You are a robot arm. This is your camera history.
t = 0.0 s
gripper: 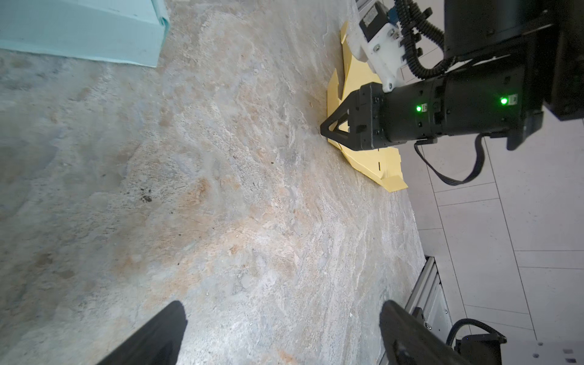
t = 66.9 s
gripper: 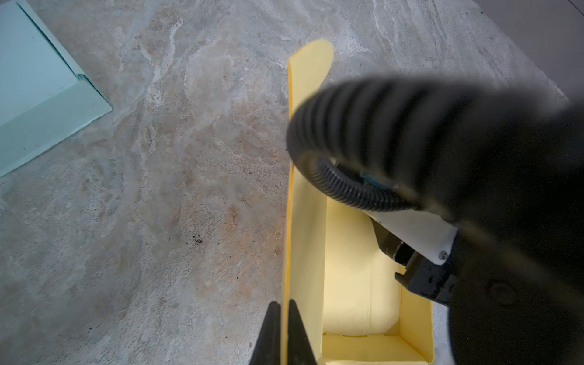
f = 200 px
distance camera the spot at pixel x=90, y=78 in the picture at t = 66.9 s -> 9.2 inches.
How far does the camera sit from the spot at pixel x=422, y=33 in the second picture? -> 13.0 inches.
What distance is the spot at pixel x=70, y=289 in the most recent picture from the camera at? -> 7.5 inches.
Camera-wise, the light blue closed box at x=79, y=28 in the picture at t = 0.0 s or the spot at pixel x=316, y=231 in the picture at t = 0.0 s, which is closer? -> The light blue closed box at x=79, y=28 in the picture at t = 0.0 s.
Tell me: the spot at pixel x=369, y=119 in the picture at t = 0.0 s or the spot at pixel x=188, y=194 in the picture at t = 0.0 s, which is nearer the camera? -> The spot at pixel x=188, y=194 in the picture at t = 0.0 s.
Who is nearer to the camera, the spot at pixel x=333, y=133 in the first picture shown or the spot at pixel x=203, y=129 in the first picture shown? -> The spot at pixel x=203, y=129 in the first picture shown.
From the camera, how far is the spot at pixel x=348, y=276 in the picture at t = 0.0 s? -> 12.5 inches.
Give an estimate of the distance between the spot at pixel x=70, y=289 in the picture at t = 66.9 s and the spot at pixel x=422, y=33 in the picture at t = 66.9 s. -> 21.8 inches.
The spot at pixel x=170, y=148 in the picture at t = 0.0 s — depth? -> 6.9 inches.
